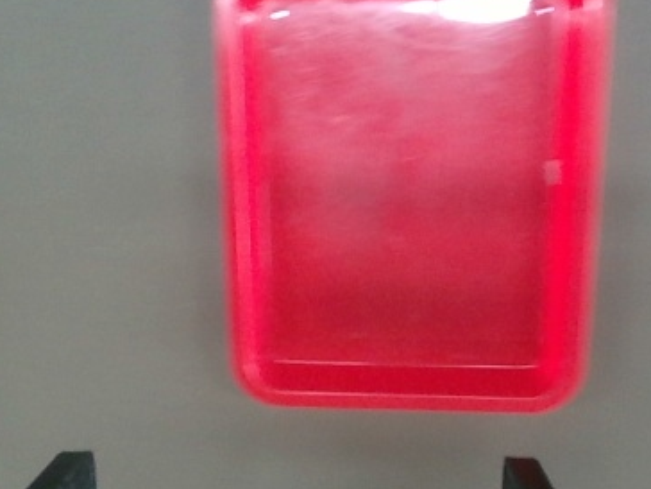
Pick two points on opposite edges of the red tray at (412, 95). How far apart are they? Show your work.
Real size ≈ 26.5 cm
Opposite edges: (226, 179), (600, 179)
Size in the image = 600 − 226 = 374 px
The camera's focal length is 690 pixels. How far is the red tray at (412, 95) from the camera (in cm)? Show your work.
Distance from the camera = focal length × real size / size in the image = 690 × 26.5 / 374 = 48.9 cm
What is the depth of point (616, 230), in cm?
51.6
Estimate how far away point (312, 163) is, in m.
0.52
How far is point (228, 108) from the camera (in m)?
0.49
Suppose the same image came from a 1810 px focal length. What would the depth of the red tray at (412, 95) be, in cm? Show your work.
Distance from the camera = focal length × real size / size in the image = 1810 × 26.5 / 374 = 128.2 cm
